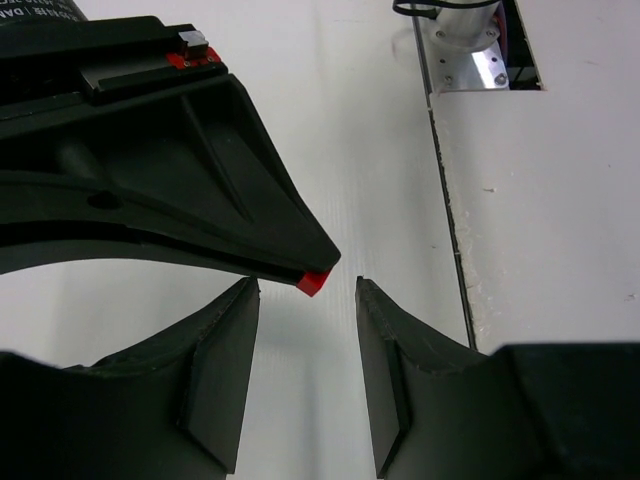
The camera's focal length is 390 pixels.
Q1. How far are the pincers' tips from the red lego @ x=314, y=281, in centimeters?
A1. roughly 0.5 cm

